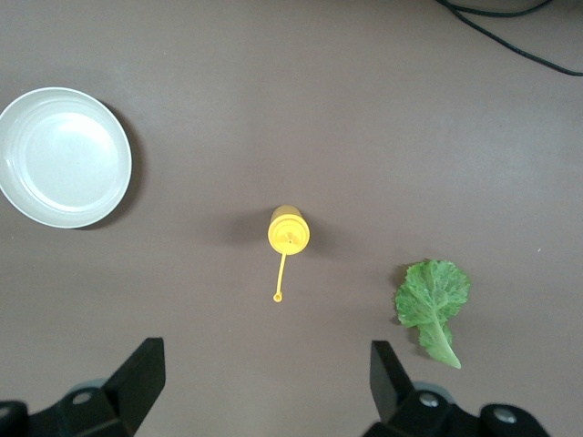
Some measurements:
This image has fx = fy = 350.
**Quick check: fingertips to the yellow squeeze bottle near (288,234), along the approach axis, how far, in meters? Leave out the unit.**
0.23

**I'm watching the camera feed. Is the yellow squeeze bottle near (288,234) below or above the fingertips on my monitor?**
Above.

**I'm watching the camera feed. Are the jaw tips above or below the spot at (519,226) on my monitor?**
Below.

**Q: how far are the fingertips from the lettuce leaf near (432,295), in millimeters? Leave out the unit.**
448

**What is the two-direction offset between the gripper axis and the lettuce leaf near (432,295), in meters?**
0.23 right and 0.10 down

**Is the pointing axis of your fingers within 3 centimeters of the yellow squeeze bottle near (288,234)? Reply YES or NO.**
YES.

